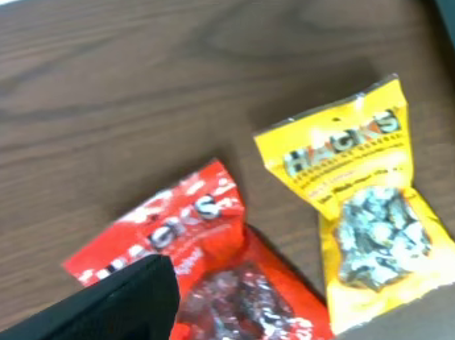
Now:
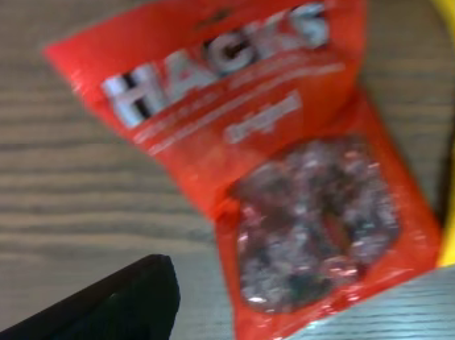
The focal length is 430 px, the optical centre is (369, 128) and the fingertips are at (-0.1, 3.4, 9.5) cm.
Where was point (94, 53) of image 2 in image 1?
[90, 259]
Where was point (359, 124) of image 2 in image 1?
[251, 254]
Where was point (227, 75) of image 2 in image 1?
[161, 249]
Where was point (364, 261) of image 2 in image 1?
out of view
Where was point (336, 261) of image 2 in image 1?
out of view
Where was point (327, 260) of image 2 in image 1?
out of view
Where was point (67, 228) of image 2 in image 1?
out of view
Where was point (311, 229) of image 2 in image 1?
[233, 330]
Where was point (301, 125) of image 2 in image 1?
[208, 265]
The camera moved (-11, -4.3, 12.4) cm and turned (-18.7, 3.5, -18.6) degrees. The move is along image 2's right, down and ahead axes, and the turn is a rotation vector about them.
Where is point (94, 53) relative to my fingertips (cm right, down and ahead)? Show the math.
In image 1: (90, 259)
Lens distortion: too large to triangulate
Estimated depth ≈ 14.3 cm
Right of the camera ≈ -9.3 cm
Down from the camera ≈ -2.5 cm
Offset = (right, down, depth) − fingertips = (-9.3, -2.5, 14.3) − (-0.1, 3.4, 9.5) = (-9.2, -5.9, 4.8) cm
Between the fingers? no
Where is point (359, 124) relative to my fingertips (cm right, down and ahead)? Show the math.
In image 1: (251, 254)
Lens distortion: small
Corrected for the turn = (251, 254) rotated by (18.7, -3.5, 18.6) degrees = (214, 66)
Shift in x = 214 − 359 = -145 px
Pixels from centre = 214 − 369 = -155 px
Depth = (focal length × move right − pixels from centre × move ahead) / shift = (430 × (-11) − (-155) × 12.4) / (-145) = (-4730 − (-1922)) / (-145) = -2808 / (-145) = 19.4 cm
Right of the camera = (x − centre x) × depth / focal length = (359 − 369) × 19.4 / 430 = -0.5 cm
Down from the camera = (y − centre y) × depth / focal length = (124 − 128) × 19.4 / 430 = -0.2 cm
Offset = (right, down, depth) − fingertips = (-0.5, -0.2, 19.4) − (-0.1, 3.4, 9.5) = (-0.4, -3.6, 9.9) cm
Between the fingers? no
